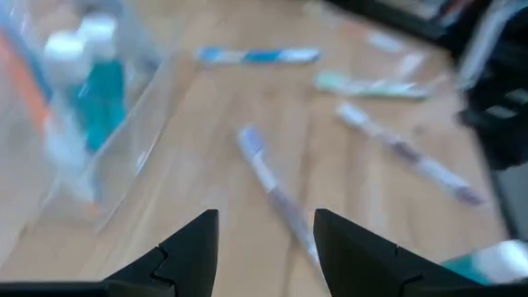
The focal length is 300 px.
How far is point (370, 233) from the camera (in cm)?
8.3
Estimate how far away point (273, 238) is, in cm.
24.9
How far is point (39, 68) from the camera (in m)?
0.169
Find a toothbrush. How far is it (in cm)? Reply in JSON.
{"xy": [433, 170], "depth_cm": 33.7}
